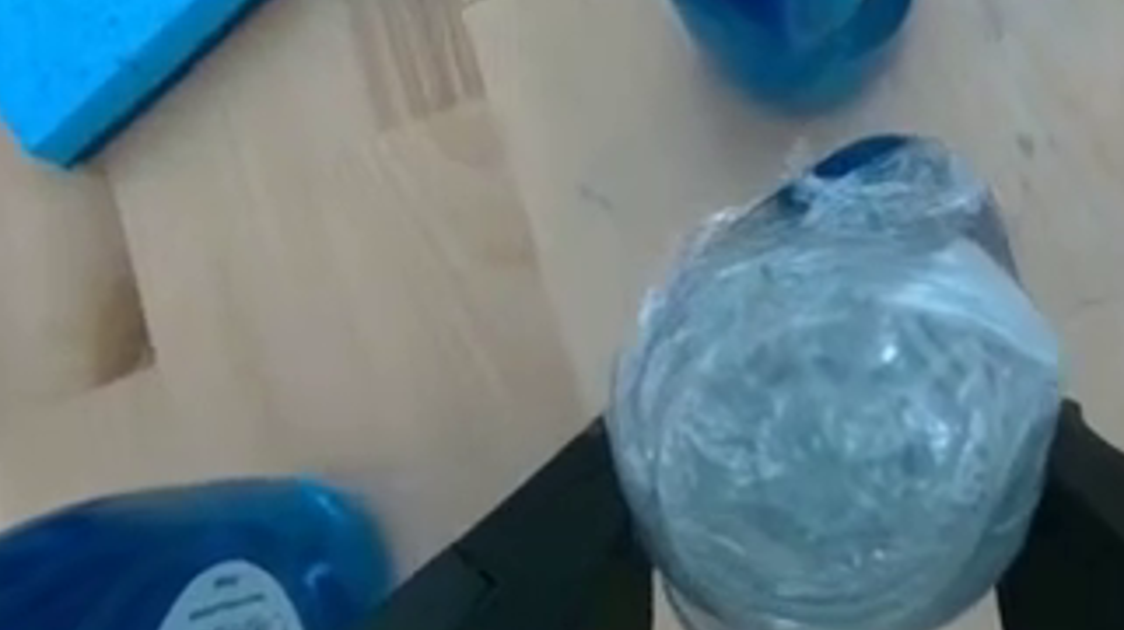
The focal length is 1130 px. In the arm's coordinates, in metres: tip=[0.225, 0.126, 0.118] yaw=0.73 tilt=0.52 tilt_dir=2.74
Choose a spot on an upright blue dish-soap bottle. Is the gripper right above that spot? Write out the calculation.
Upright blue dish-soap bottle: at (835, 432)
Going straight down, the gripper lands at: (807, 445)
Gap right in the picture ≈ 0.006 m
Gap up in the picture ≈ 0.002 m
Picture right, in the arm's axes = (cos(yaw), sin(yaw)) = (cos(0.73), sin(0.73)) = (0.745, 0.667)
Picture up, in the arm's axes = (-sin(yaw), cos(yaw)) = (-0.667, 0.745)
Move = gap right · picture right + gap up · picture up = 0.006 · (0.745, 0.667) + 0.002 · (-0.667, 0.745) = (0.003, 0.005) m
Target = tip + move = (0.225, 0.126) + (0.003, 0.005) = (0.228, 0.131) m
Length of the move = √(0.003² + 0.005²) = 0.006 m
Lined up (within 0.02 m)? 0.006 < 0.02, so yes
